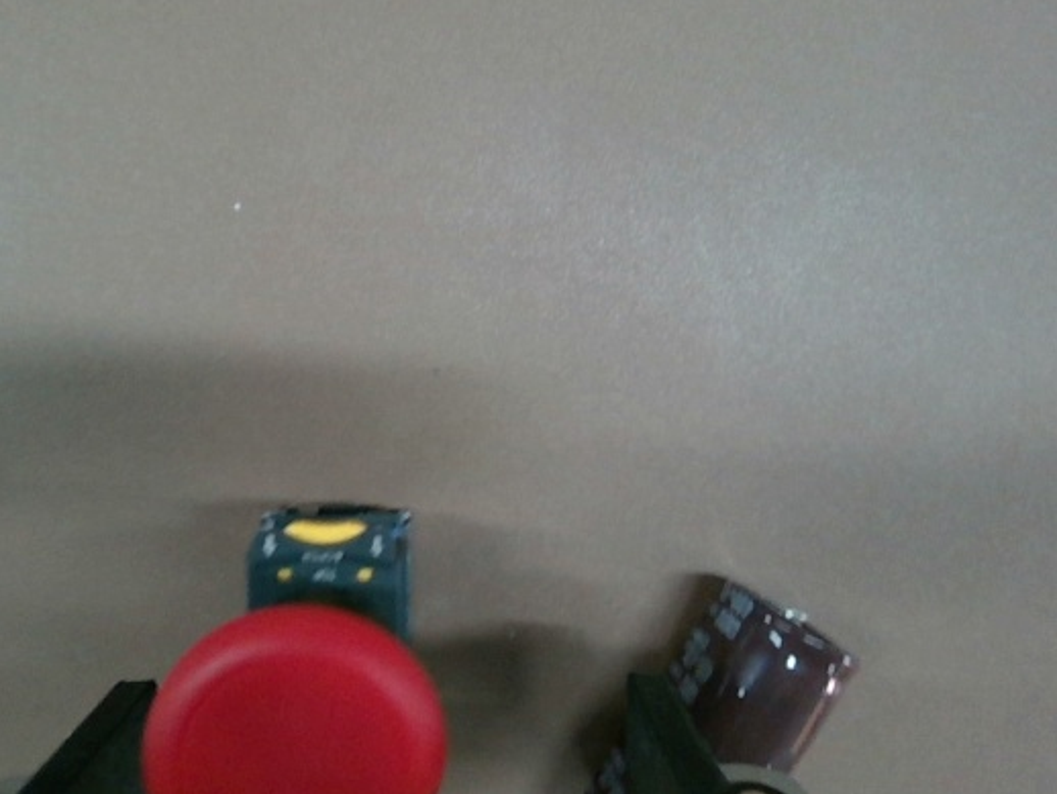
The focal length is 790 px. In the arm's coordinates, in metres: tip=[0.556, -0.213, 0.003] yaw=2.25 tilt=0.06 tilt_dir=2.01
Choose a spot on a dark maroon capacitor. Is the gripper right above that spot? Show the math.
Dark maroon capacitor: at (768, 664)
Where the gripper would land: (397, 670)
Offset right in the image ≈ 0.075 m
Offset up in the image ≈ 0.008 m
Image right, in the arm's axes = (cos(yaw), sin(yaw)) = (cos(2.25), sin(2.25)) = (-0.628, 0.778)
Image up, in the arm's axes = (-sin(yaw), cos(yaw)) = (-0.778, -0.628)
Move = offset right · image right + offset up · image up = 0.075 · (-0.628, 0.778) + 0.008 · (-0.778, -0.628) = (-0.053, 0.053) m
Goal = tip + move = (0.556, -0.213) + (-0.053, 0.053) = (0.503, -0.160) m
Distance to move = √((-0.053)² + 0.053²) = 0.075 m
Lined up (within 0.02 m)? 0.075 ≥ 0.02, so no
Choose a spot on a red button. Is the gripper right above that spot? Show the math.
Red button: at (294, 741)
Where the gripper would land: (397, 670)
Offset right in the image ≈ -0.012 m
Offset up in the image ≈ 0.026 m (as if seen from straight overhead; perspective puts the point's pixel below the landing spot)
Image right, in the arm's axes = (cos(yaw), sin(yaw)) = (cos(2.25), sin(2.25)) = (-0.628, 0.778)
Image up, in the arm's axes = (-sin(yaw), cos(yaw)) = (-0.778, -0.628)
Move = offset right · image right + offset up · image up = -0.012 · (-0.628, 0.778) + 0.026 · (-0.778, -0.628) = (-0.013, -0.026) m
Goal = tip + move = (0.556, -0.213) + (-0.013, -0.026) = (0.543, -0.239) m
Distance to move = √((-0.013)² + (-0.026)²) = 0.029 m
Lined up (within 0.02 m)? 0.029 ≥ 0.02, so no
